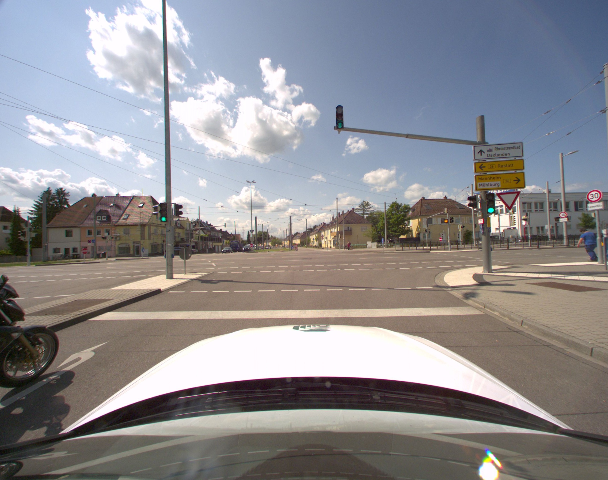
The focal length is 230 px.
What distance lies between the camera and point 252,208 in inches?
1807

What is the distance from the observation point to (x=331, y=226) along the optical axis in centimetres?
6559

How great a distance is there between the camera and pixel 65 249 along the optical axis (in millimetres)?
43316

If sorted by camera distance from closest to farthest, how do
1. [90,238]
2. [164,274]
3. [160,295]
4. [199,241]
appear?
1. [160,295]
2. [164,274]
3. [90,238]
4. [199,241]

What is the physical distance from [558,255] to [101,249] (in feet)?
207

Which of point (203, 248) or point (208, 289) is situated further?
point (203, 248)

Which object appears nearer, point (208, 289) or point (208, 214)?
point (208, 289)

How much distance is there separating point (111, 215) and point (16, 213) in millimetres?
14505

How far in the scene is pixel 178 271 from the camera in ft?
39.6

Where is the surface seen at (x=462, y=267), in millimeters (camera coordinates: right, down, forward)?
(7511, 1388, 11052)

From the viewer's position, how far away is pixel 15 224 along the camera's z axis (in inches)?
1620

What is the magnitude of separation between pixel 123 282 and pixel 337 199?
48.6m

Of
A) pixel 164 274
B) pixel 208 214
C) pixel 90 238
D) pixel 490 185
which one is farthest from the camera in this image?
pixel 90 238

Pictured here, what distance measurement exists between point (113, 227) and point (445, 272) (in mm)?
55261

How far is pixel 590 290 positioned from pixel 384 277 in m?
5.24

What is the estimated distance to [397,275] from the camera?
927 cm

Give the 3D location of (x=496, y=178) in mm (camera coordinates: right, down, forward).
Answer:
(7383, -2319, 8910)

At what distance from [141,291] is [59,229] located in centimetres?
5602

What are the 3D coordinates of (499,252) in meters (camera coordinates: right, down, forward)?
(15.27, 1.08, 18.19)

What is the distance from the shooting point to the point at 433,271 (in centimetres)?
1019

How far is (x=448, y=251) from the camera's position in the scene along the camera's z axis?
20.2 metres

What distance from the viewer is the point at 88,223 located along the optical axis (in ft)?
143

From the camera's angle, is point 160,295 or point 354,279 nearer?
point 160,295
